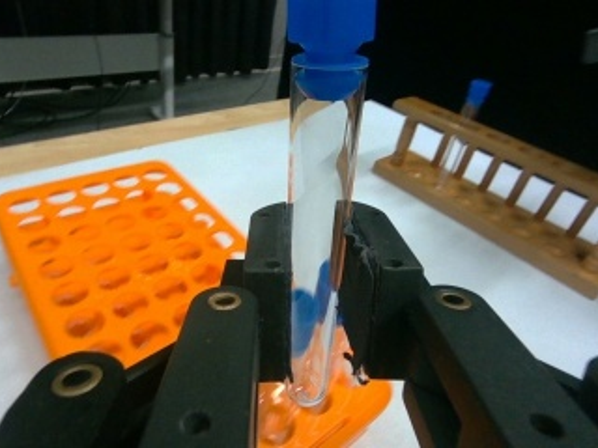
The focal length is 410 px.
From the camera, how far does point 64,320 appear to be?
0.19 metres

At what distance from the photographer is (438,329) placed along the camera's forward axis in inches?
2.58

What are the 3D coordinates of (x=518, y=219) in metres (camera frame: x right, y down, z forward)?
(0.216, -0.005, 0.410)

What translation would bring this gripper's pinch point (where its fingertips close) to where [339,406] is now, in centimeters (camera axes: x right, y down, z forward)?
(1.4, 7.2, 6.5)

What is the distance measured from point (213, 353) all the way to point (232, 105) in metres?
2.23

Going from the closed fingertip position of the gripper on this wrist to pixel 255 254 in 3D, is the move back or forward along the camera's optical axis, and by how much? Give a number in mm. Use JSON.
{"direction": "back", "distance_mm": 33}

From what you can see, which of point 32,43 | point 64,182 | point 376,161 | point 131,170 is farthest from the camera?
point 32,43

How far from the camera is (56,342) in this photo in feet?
0.58

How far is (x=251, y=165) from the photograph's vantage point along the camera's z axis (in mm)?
437

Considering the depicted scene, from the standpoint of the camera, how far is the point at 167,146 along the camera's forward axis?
44.0 centimetres

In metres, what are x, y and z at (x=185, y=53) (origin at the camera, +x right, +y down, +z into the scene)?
(-0.627, -0.945, 2.205)

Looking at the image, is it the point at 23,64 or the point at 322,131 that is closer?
the point at 322,131

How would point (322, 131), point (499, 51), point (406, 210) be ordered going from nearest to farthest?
point (322, 131) → point (406, 210) → point (499, 51)

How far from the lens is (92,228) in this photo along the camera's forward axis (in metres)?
0.24

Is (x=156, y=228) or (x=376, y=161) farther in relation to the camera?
(x=376, y=161)

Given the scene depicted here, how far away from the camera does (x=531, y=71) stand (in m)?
0.91

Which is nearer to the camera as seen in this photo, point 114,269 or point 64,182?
point 114,269

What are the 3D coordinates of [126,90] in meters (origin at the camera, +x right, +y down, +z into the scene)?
(-0.908, -0.701, 2.076)

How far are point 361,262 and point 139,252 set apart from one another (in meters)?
0.19

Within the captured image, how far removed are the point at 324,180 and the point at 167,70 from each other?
1846mm

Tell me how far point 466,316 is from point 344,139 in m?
0.04

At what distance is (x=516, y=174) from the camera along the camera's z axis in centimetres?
52.4

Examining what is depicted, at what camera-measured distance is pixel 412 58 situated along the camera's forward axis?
3.847ft

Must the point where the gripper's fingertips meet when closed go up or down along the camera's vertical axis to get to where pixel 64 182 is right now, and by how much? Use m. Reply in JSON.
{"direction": "up", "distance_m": 0.037}

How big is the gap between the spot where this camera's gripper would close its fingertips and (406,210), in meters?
0.32

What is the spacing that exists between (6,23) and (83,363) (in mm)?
1982

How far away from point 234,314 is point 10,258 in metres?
0.21
